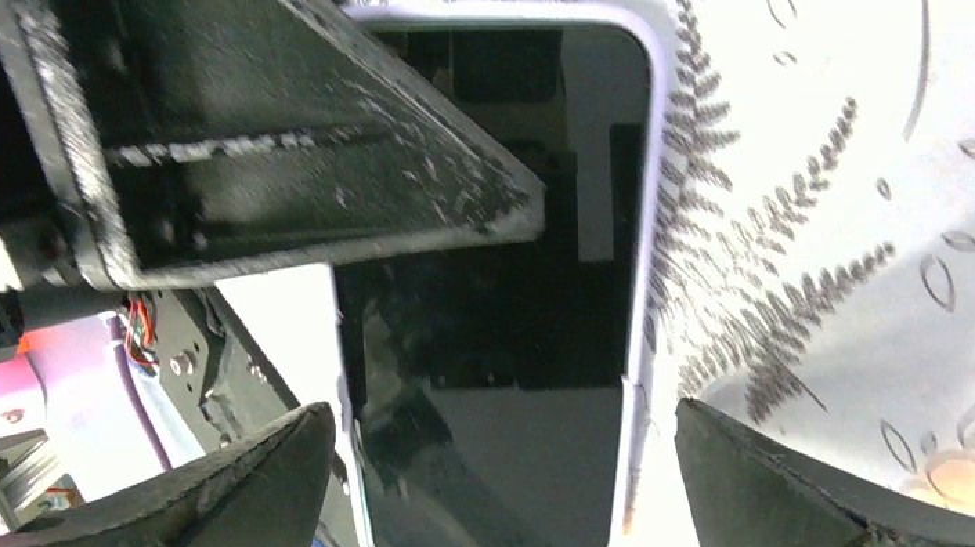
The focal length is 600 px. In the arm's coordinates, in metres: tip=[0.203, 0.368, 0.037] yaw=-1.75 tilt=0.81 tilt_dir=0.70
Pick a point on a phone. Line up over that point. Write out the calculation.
Phone: pixel (490, 332)
Spot straight below the gripper: (508, 408)
Offset right in the image ≈ -0.004 m
Offset up in the image ≈ 0.021 m
Image right, in the arm's axes = (cos(yaw), sin(yaw)) = (cos(-1.75), sin(-1.75)) = (-0.178, -0.984)
Image up, in the arm's axes = (-sin(yaw), cos(yaw)) = (0.984, -0.178)
Move = offset right × image right + offset up × image up = -0.004 × (-0.178, -0.984) + 0.021 × (0.984, -0.178) = (0.021, 0.000) m
Goal = tip + move = (0.203, 0.368) + (0.021, 0.000) = (0.224, 0.368) m
Distance to move = √(0.021² + 0.000²) = 0.021 m
Lined up before moving (within 0.02 m)? 0.021 ≥ 0.02, so no
